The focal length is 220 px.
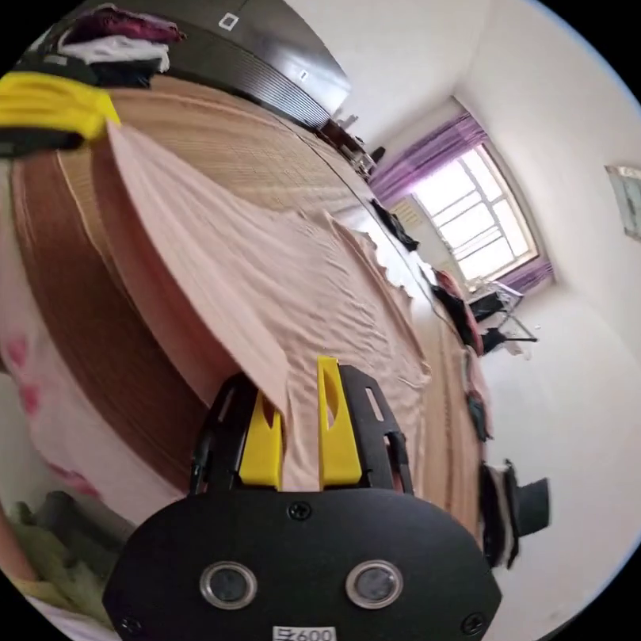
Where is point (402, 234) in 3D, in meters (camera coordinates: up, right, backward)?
(0.560, 0.544, -1.358)

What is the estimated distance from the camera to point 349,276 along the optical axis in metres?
0.446

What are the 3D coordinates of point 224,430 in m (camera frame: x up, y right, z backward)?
(-0.038, -0.033, -0.066)

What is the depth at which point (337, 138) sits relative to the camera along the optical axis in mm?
1762

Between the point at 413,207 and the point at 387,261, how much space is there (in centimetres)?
377.0

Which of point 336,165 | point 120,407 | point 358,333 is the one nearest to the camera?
point 120,407

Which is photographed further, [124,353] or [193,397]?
[193,397]

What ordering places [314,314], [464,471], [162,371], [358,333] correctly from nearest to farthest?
[162,371]
[314,314]
[358,333]
[464,471]

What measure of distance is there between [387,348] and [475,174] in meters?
4.554

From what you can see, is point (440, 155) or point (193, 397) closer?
point (193, 397)

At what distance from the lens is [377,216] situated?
1098 mm

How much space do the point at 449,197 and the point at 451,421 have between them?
4.295 meters

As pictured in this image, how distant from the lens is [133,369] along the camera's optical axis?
0.117 metres

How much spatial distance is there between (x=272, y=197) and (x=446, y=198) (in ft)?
14.343

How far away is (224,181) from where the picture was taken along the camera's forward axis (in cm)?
29.3

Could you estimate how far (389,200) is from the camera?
3.585 metres

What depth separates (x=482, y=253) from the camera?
364.0 cm

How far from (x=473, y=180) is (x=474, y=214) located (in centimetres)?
64.0

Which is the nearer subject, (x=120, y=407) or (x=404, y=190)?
(x=120, y=407)

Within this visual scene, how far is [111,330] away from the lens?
0.114 meters

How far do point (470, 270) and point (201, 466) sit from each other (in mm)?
5006

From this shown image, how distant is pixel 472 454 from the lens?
59.4 cm

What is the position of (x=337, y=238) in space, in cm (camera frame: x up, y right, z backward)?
(19.0, 4.0, -50.2)
